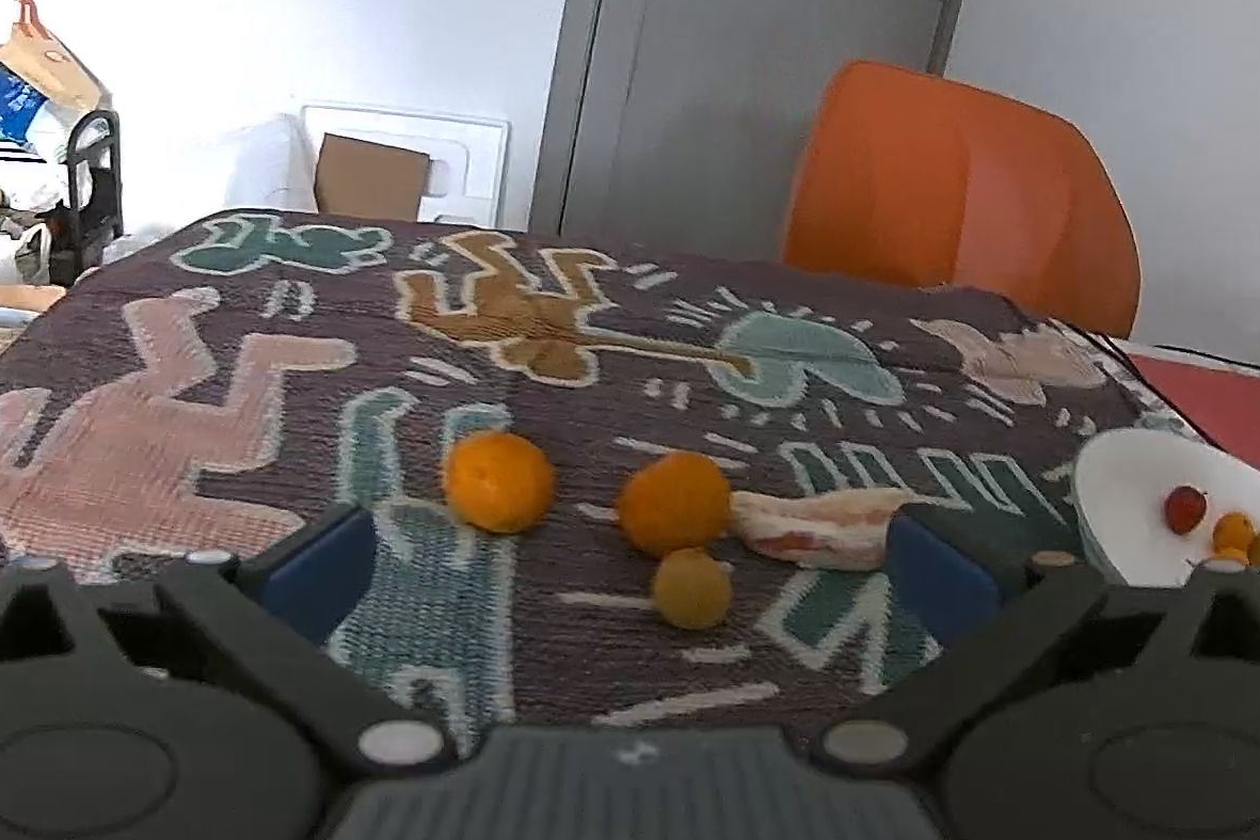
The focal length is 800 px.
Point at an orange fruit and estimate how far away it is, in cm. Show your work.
Position in the image: (498, 478)
Edge pixels: (443, 482), (554, 482)
Apparent size = 554 - 443 = 111 px
Actual size: about 3.8 cm
Depth = focal length * actual size / apparent size = 800 * 3.8 / 111 = 27.4 cm
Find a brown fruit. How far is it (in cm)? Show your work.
Position in the image: (688, 589)
Edge pixels: (652, 589), (731, 589)
Apparent size = 731 - 652 = 79 px
Actual size: about 2.6 cm
Depth = focal length * actual size / apparent size = 800 * 2.6 / 79 = 26.3 cm
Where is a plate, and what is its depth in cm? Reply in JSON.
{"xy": [1127, 469], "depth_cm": 33.8}
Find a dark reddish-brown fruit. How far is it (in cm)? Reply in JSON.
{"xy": [1186, 503], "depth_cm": 32.7}
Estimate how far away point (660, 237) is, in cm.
180.9
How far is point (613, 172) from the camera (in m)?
1.731
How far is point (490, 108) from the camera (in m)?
1.633
